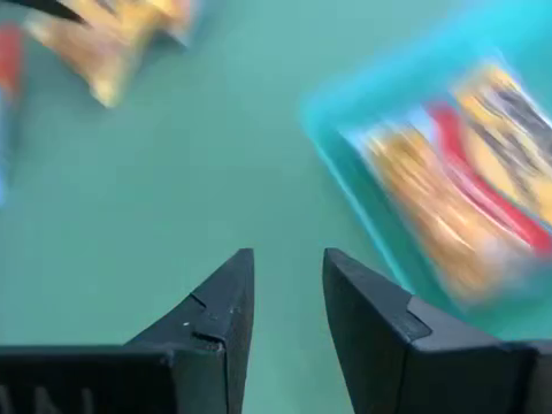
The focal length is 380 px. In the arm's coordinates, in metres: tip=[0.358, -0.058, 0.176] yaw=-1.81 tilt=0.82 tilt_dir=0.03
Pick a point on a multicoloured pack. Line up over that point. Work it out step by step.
Multicoloured pack: pixel (505, 193)
Spot straight below the gripper: (347, 332)
Error right in the image ≈ 0.106 m
Error up in the image ≈ 0.073 m
Image right, in the arm's axes = (cos(yaw), sin(yaw)) = (cos(-1.81), sin(-1.81)) = (-0.237, -0.972)
Image up, in the arm's axes = (-sin(yaw), cos(yaw)) = (0.972, -0.237)
Move = error right × image right + error up × image up = 0.106 × (-0.237, -0.972) + 0.073 × (0.972, -0.237) = (0.046, -0.120) m
New position = tip + move = (0.358, -0.058) + (0.046, -0.120) = (0.404, -0.178) m
Distance to move = √(0.046² + (-0.120)²) = 0.129 m
Lined up to begin with (within 0.02 m)? 0.129 ≥ 0.02, so no
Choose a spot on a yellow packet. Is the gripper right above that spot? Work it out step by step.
Yellow packet: pixel (528, 159)
Spot straight below the gripper: (347, 332)
Error right in the image ≈ 0.121 m
Error up in the image ≈ 0.091 m
Image right, in the arm's axes = (cos(yaw), sin(yaw)) = (cos(-1.81), sin(-1.81)) = (-0.237, -0.972)
Image up, in the arm's axes = (-sin(yaw), cos(yaw)) = (0.972, -0.237)
Move = error right × image right + error up × image up = 0.121 × (-0.237, -0.972) + 0.091 × (0.972, -0.237) = (0.060, -0.139) m
New position = tip + move = (0.358, -0.058) + (0.060, -0.139) = (0.418, -0.197) m
Distance to move = √(0.060² + (-0.139)²) = 0.151 m
Lined up (within 0.02 m)? 0.151 ≥ 0.02, so no
